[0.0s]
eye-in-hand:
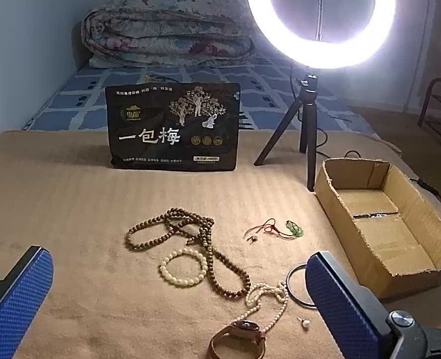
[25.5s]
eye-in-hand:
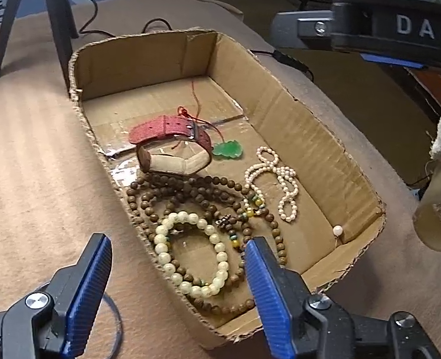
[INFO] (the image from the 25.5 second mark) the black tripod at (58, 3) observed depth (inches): 8.8
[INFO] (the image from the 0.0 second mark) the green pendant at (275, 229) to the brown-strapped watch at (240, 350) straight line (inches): 7.8
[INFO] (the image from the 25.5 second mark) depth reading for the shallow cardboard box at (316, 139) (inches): 10.5
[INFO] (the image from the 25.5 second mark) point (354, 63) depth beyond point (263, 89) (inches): 40.4
